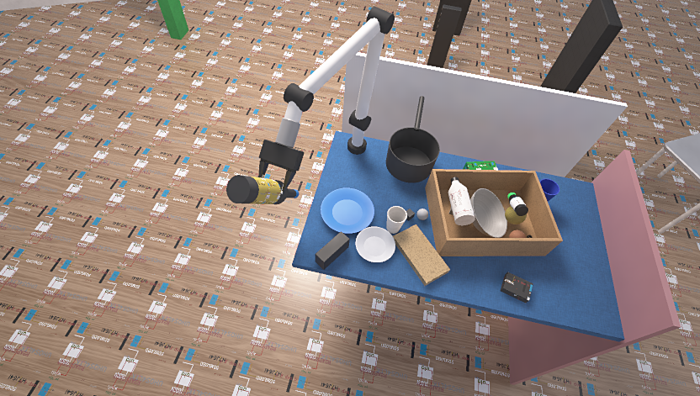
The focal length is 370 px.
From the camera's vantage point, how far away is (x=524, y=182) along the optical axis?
146.8 cm

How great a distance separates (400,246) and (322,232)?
11.07 inches

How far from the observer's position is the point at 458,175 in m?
1.42

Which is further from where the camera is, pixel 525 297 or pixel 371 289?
pixel 371 289

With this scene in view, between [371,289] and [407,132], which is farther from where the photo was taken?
[371,289]

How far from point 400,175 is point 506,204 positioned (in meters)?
0.44

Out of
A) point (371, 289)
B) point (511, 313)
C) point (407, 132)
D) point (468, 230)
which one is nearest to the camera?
point (511, 313)

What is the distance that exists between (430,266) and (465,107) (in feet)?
2.54

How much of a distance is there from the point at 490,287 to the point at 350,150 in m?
0.75

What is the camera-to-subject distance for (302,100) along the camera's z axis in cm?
106.8

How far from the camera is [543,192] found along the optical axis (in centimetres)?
136.7

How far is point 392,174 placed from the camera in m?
1.51

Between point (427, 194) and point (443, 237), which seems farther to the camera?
point (427, 194)

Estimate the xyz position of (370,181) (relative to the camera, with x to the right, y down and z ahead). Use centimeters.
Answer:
(8.3, -6.7, 149.6)

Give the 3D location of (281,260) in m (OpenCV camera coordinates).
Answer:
(-0.408, 0.371, 2.228)

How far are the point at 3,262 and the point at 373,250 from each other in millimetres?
2188

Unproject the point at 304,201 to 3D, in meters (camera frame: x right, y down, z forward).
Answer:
(-0.303, 0.022, 2.473)

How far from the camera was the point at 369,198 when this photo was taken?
1.42m

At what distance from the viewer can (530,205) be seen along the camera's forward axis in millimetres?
1438

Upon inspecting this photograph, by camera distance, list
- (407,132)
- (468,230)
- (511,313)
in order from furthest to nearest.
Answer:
1. (407,132)
2. (468,230)
3. (511,313)

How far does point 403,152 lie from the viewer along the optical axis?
1.59 metres

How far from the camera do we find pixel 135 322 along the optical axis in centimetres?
197.6

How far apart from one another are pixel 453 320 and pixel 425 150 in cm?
105.8
